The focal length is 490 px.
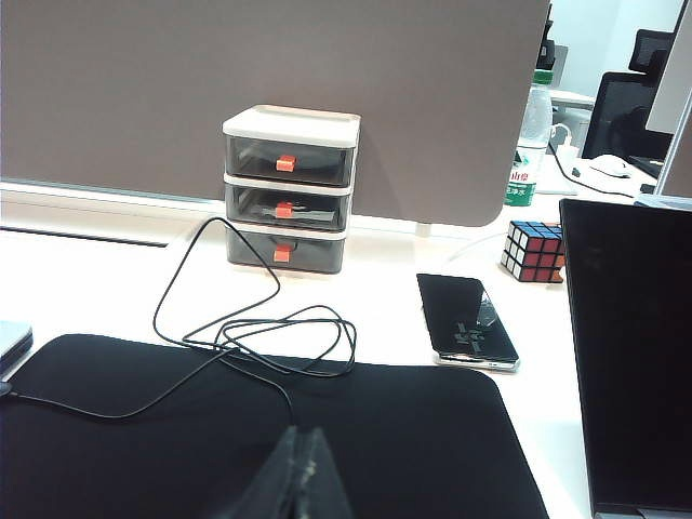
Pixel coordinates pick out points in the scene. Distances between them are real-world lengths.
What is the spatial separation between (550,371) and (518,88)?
1.161 feet

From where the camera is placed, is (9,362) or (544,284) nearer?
(9,362)

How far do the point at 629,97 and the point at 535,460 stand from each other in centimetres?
200.5

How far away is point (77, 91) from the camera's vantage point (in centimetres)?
62.8

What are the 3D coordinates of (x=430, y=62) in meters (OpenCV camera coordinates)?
(0.094, -0.234, 0.591)

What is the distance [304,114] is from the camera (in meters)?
0.587

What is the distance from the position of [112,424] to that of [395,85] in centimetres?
47.6

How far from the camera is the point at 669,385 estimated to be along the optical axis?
1.027 feet

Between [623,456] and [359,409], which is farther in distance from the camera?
[359,409]

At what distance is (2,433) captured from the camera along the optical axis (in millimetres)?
296

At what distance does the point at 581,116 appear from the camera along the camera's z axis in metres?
2.708

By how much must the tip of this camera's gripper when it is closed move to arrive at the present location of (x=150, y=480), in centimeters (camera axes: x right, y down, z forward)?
(-10.5, 8.9, 18.4)

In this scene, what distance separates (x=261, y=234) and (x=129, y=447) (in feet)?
0.874

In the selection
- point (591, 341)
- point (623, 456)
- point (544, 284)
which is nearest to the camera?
point (623, 456)

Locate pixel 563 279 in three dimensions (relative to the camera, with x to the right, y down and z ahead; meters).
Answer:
(0.250, 0.026, 0.583)

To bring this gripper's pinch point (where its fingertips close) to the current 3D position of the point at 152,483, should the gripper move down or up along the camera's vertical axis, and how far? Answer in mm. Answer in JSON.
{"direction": "down", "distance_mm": 90}

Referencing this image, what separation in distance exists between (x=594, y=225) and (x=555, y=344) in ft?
0.501

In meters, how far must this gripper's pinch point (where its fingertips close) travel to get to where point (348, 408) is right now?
0.266

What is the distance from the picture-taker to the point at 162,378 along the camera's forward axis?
1.180ft

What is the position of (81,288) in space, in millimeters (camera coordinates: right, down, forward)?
(-260, 29, 475)

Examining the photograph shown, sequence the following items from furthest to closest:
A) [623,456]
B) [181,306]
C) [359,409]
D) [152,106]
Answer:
[152,106] → [181,306] → [359,409] → [623,456]

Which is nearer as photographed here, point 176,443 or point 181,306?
point 176,443

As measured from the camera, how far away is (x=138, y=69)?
612 millimetres

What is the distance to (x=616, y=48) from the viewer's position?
9.172 ft

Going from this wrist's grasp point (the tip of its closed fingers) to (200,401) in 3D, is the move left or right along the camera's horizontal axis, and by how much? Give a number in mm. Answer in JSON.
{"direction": "left", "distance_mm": 96}

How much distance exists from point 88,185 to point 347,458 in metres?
0.571

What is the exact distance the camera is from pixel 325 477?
8.3cm
